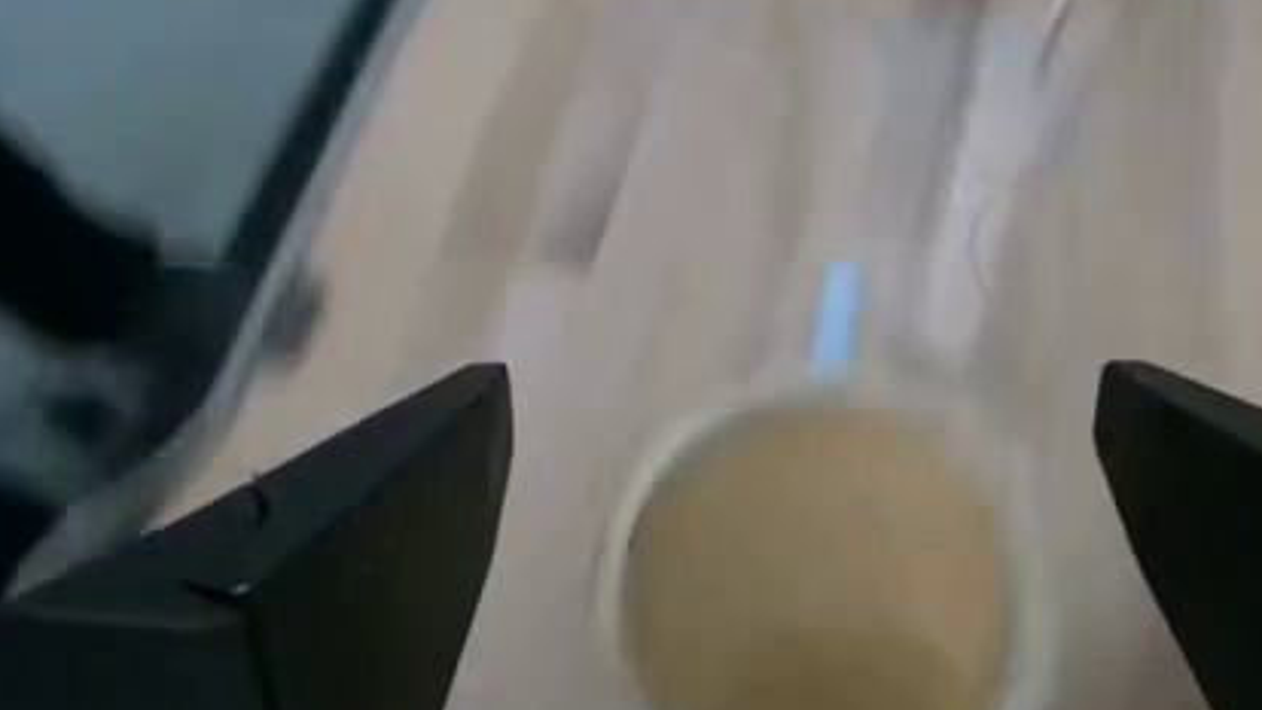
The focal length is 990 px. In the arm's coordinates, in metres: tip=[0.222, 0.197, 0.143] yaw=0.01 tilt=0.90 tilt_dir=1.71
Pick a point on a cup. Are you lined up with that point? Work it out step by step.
Cup: at (815, 574)
Going straight down, the gripper lands at: (816, 468)
Error right in the picture ≈ -0.001 m
Error up in the picture ≈ -0.014 m
Picture right, in the arm's axes = (cos(yaw), sin(yaw)) = (cos(0.01), sin(0.01)) = (1.000, 0.010)
Picture up, in the arm's axes = (-sin(yaw), cos(yaw)) = (-0.010, 1.000)
Move = error right · picture right + error up · picture up = -0.001 · (1.000, 0.010) + (-0.014) · (-0.010, 1.000) = (-0.001, -0.014) m
Goal = tip + move = (0.222, 0.197) + (-0.001, -0.014) = (0.221, 0.183) m
Distance to move = √((-0.001)² + (-0.014)²) = 0.014 m
Lined up (within 0.02 m)? 0.014 < 0.02, so yes
